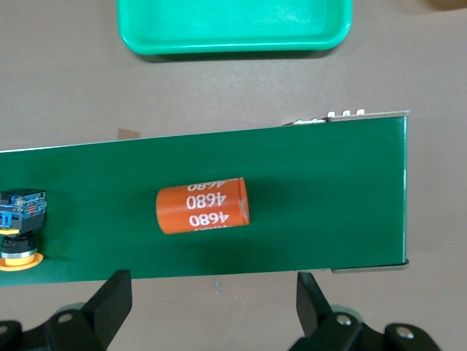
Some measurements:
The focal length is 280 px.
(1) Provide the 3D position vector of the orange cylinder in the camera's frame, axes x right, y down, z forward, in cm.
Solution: (-2.0, 2.4, 24.0)
